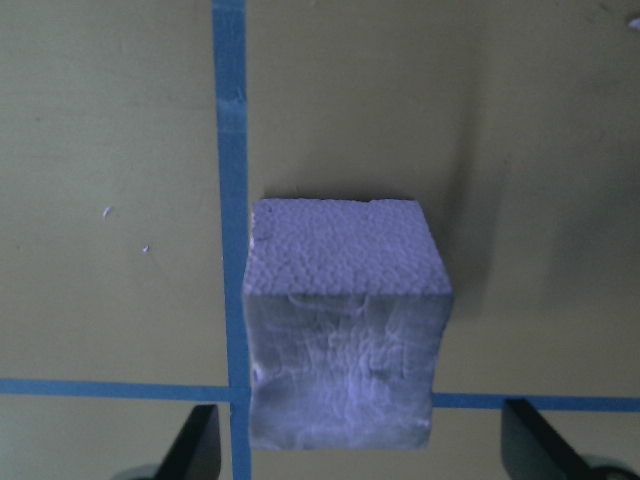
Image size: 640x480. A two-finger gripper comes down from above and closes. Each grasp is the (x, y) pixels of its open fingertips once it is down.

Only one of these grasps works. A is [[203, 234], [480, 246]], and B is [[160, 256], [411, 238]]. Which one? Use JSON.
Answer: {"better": "A", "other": "finger_hits_object"}

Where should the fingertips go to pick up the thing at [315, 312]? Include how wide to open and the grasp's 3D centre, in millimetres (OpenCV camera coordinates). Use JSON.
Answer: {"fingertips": [[226, 323], [452, 341]], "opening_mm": 81, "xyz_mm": [6, 33, 163]}

